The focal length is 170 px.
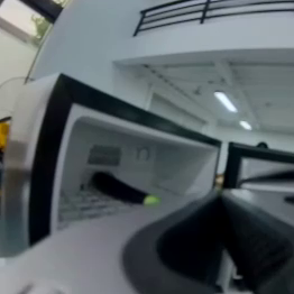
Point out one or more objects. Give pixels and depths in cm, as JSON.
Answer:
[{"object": "eggplant", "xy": [120, 188], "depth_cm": 38.7}]

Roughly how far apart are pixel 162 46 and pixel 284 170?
8.576ft

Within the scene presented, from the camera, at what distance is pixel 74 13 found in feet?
7.634

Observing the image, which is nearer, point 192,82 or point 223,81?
point 223,81

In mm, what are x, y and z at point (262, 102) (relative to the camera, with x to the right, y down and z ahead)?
(2581, -957, 3151)

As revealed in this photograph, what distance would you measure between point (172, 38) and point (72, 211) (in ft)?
8.391

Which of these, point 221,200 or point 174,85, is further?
point 174,85

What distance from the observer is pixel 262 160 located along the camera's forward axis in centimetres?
38.3

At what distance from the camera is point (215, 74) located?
2.724 metres

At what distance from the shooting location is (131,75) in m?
3.374

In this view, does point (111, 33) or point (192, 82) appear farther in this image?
point (192, 82)

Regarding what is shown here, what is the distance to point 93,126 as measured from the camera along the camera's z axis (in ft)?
1.344

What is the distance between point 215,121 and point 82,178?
6202 mm

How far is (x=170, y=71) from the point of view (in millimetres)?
3243

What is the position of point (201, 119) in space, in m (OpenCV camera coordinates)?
(1.780, -0.897, 5.450)

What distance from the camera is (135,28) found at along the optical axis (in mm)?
3075

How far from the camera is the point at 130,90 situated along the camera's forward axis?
3448 mm

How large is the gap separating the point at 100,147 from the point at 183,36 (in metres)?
2.301
